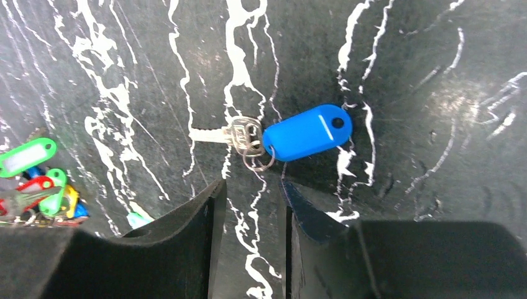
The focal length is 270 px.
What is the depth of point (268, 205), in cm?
17.7
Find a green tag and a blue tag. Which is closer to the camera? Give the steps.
Green tag: at (24, 157), depth ≈ 22.3 cm
Blue tag: at (315, 131), depth ≈ 12.9 cm
Compare the depths: 12.9 < 22.3
Answer: blue tag
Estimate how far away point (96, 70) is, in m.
0.180
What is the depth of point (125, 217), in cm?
27.3
